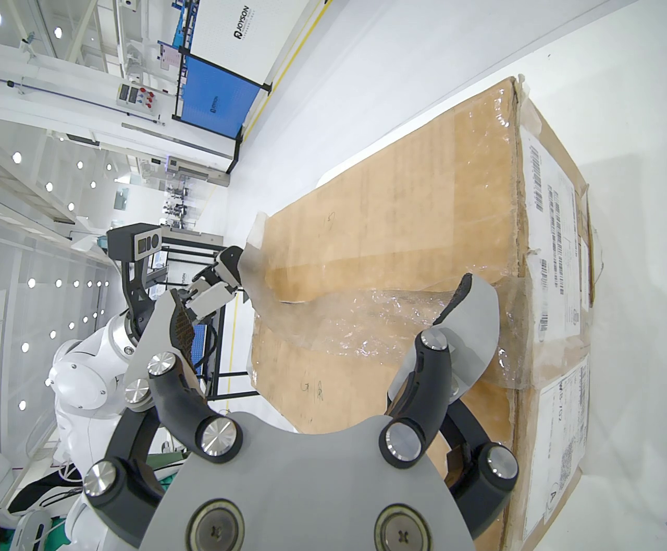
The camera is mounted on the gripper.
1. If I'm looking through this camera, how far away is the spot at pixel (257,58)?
about 289.5 cm
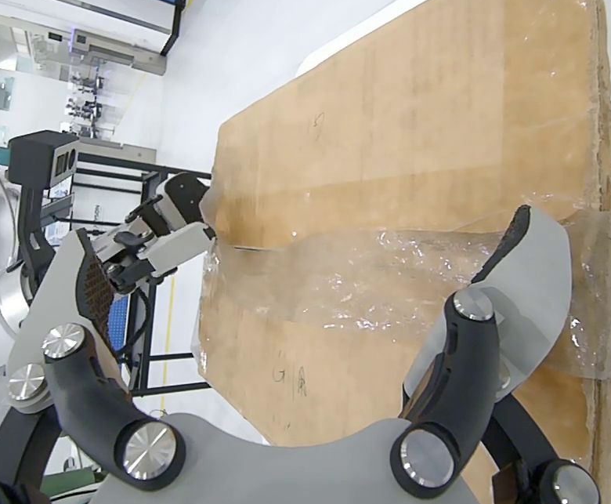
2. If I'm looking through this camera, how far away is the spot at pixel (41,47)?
about 388.9 cm
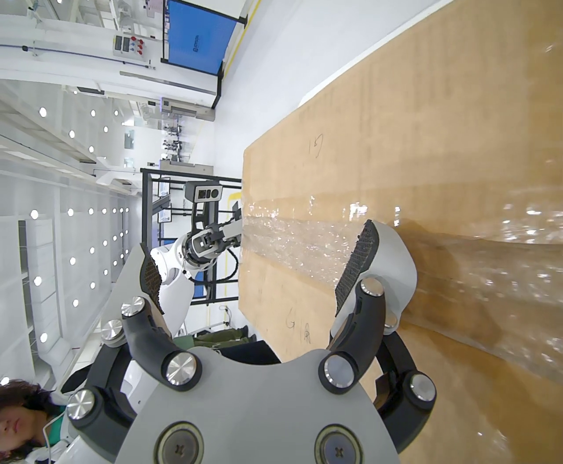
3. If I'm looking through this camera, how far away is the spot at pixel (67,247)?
about 417.4 cm
